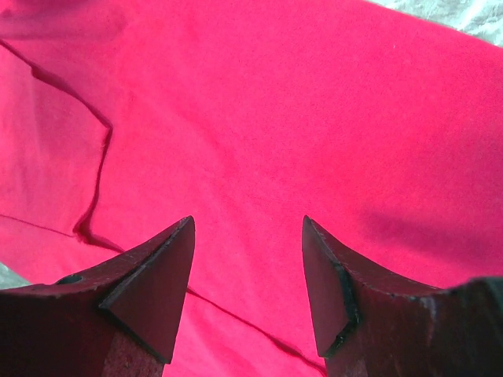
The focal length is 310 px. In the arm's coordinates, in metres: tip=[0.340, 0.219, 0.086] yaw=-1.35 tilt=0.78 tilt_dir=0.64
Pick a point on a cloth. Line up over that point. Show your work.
Cloth: pixel (247, 117)
Spot straight below the gripper: (289, 196)
Error right in the picture ~ -0.032 m
Error up in the picture ~ 0.054 m
Picture right, in the arm's axes = (cos(yaw), sin(yaw)) = (cos(-1.35), sin(-1.35)) = (0.219, -0.976)
Picture up, in the arm's axes = (-sin(yaw), cos(yaw)) = (0.976, 0.219)
Move = error right * picture right + error up * picture up = -0.032 * (0.219, -0.976) + 0.054 * (0.976, 0.219) = (0.046, 0.043) m
Goal = tip + move = (0.340, 0.219) + (0.046, 0.043) = (0.386, 0.262) m
Distance to move = sqrt(0.046**2 + 0.043**2) = 0.063 m
Lined up before moving (within 0.02 m)? 0.063 >= 0.02, so no
